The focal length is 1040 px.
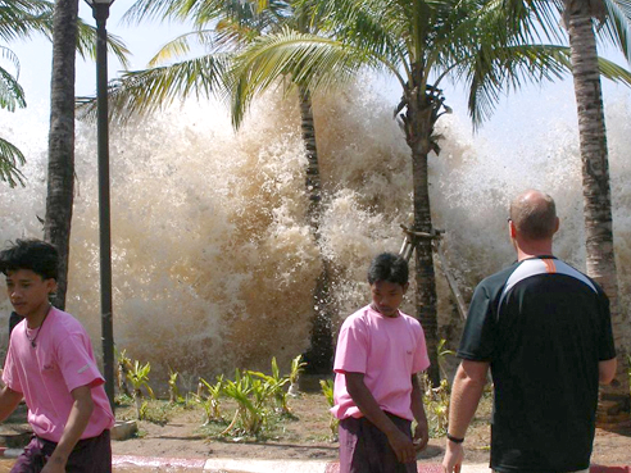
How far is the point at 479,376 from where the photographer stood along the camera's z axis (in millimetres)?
3957

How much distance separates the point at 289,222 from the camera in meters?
16.8

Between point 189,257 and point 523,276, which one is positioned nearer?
point 523,276

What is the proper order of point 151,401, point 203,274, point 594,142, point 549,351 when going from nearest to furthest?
point 549,351, point 594,142, point 151,401, point 203,274

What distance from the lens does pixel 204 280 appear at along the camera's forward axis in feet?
54.5

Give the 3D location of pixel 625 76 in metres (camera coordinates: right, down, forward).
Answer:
(4.24, -2.20, 14.53)

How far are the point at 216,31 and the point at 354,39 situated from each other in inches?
292

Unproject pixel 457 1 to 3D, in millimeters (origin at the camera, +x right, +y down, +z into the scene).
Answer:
(1668, -2770, 12390)

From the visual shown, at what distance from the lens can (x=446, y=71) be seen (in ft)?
41.8

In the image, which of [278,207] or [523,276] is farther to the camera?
[278,207]

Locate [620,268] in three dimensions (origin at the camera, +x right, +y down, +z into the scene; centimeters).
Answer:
(443, 47, 1543)

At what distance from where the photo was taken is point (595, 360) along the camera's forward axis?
13.1 feet

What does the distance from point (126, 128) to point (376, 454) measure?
1375 centimetres

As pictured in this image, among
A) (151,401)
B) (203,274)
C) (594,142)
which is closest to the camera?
(594,142)

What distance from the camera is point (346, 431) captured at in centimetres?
479

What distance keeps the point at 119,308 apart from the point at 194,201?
6.95 feet

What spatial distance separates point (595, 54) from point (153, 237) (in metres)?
8.10

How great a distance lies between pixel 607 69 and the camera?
14.5 metres

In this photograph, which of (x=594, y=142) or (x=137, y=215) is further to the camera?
(x=137, y=215)

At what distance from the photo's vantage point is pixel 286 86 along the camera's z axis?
15799mm

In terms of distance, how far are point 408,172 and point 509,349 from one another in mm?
13746

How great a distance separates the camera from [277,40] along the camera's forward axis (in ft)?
43.7

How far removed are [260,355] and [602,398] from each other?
24.3 feet
